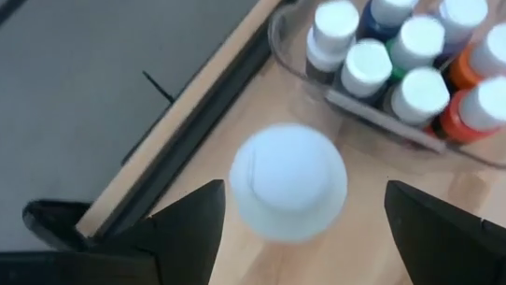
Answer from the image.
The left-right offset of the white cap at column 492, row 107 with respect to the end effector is 102mm to the right.
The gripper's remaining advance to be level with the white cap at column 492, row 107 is 63mm.
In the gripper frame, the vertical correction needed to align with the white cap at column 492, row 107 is 16mm up.
